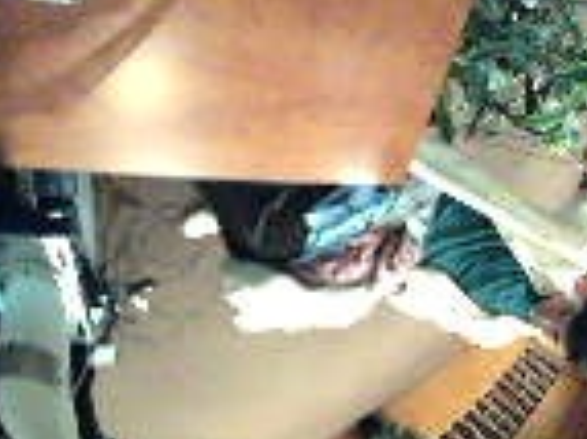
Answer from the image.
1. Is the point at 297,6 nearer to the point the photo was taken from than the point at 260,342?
Yes
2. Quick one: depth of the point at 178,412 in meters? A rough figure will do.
1.91
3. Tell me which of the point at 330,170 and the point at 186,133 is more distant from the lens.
point at 330,170
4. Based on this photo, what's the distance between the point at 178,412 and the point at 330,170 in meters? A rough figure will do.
2.19
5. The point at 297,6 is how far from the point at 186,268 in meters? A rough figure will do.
1.24
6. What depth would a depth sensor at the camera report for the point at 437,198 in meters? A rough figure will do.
0.75
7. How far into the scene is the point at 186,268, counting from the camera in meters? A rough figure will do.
1.34
